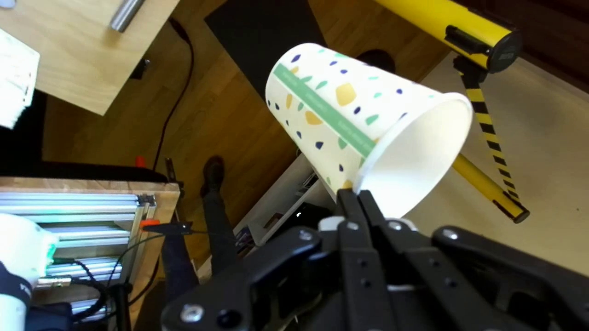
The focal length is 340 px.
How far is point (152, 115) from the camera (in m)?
1.434
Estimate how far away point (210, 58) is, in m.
1.397
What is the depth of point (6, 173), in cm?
59.0
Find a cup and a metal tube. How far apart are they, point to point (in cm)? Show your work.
Cup: at (377, 129), depth ≈ 15.1 cm
Metal tube: at (121, 22), depth ≈ 50.4 cm
Gap in the image plane ≈ 35.8 cm
Depth gap = 50.4 − 15.1 = 35.3 cm
Straight-line distance = √(gap in the image plane² + depth gap²) = √(35.8² + 35.3²) = 50.3 cm
